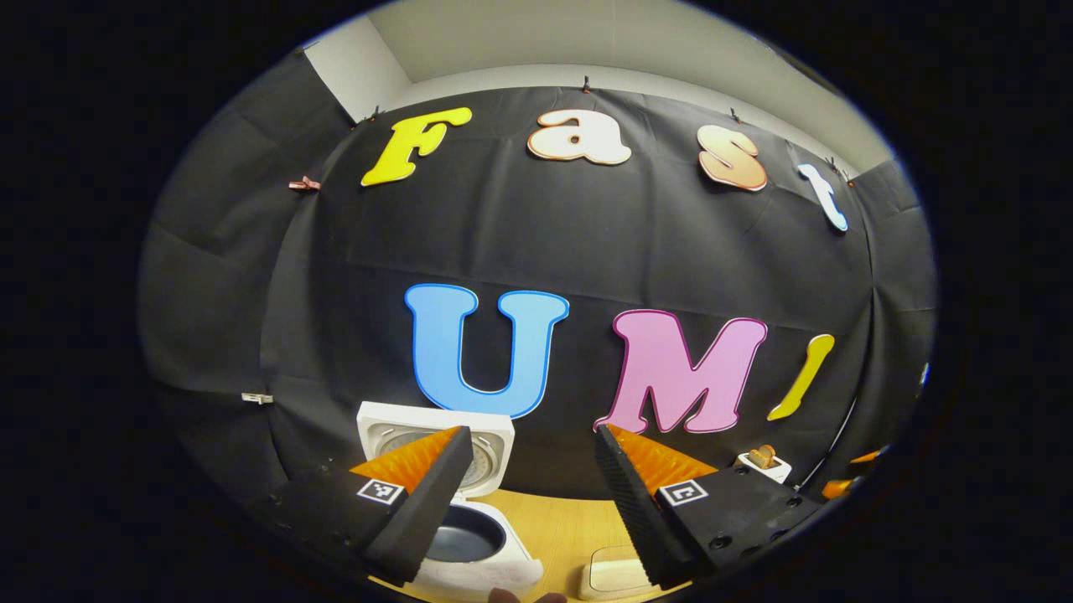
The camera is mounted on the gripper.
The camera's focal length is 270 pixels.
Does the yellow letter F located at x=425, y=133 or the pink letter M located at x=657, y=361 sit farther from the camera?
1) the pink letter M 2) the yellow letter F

2

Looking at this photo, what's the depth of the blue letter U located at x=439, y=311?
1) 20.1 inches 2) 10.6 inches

1

